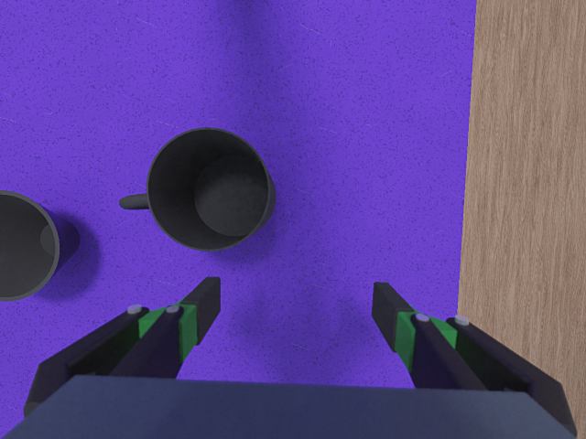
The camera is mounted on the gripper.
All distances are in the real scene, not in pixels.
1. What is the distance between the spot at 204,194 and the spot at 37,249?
~7.1 in.
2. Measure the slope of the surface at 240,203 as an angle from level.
~0°.
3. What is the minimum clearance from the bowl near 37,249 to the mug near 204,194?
~2.4 in.
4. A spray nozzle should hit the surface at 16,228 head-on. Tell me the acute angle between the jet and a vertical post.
~62°.
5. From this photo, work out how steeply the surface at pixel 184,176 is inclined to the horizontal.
~89°.
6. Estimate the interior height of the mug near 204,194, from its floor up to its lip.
~3.1 in.
